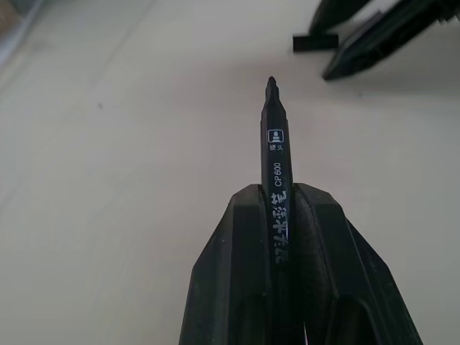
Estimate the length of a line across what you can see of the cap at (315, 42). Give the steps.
Real span ≈ 3.1 cm
Endpoints: (293, 44), (338, 41)
Apparent span = √((338 - 293)² + (44 - 41)²) = 45 px
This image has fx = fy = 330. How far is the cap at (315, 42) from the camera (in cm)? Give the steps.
Depth = focal length · real span / apparent span = 330 · 3.1 / 45 = 22.7 cm
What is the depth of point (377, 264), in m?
0.064
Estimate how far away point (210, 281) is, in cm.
6.2
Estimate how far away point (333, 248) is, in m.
0.064
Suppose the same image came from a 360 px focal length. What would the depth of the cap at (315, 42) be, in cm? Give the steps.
Depth = focal length · real span / apparent span = 360 · 3.1 / 45 = 24.8 cm
